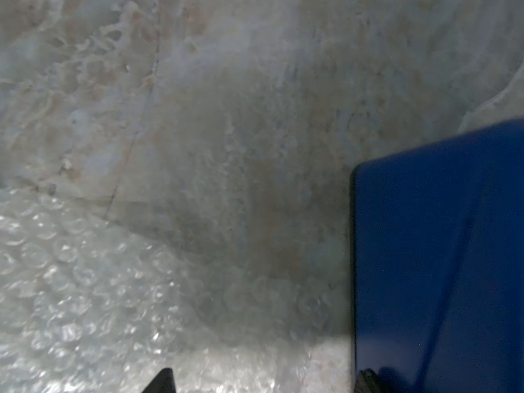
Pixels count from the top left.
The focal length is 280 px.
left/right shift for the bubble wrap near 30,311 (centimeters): 9.0 left
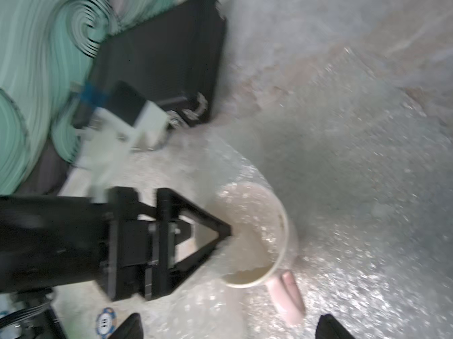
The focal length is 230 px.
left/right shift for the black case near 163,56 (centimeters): 10.9 left
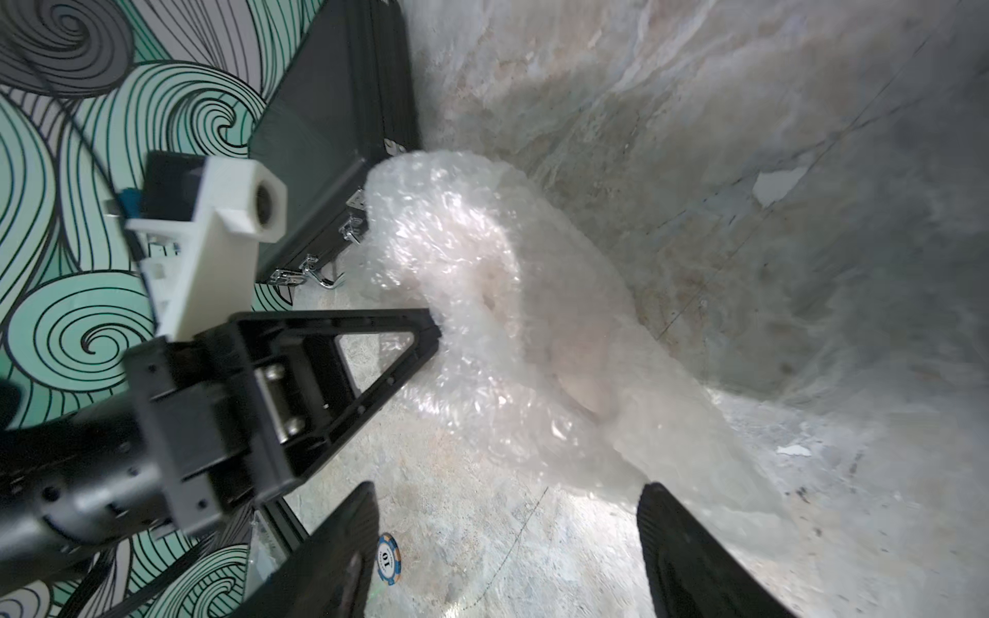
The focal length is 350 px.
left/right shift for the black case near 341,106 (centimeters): 14.9 left
